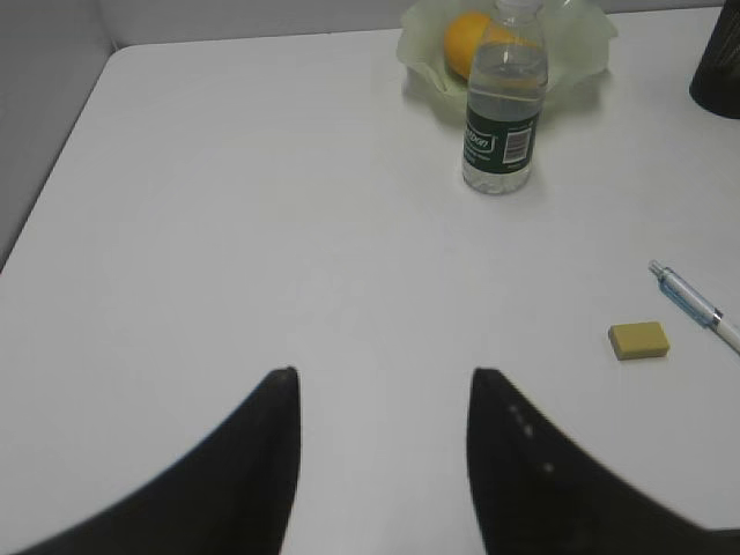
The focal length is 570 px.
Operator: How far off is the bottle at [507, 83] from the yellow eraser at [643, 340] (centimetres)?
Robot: 20.2 centimetres
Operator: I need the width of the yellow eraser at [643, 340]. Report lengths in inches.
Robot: 0.9 inches
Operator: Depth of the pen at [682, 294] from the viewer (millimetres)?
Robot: 404 millimetres
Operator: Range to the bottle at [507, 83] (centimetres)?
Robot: 41.6 centimetres
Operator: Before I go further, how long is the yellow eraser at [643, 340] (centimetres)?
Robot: 3.5 centimetres
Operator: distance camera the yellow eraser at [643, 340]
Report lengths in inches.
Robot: 14.9 inches
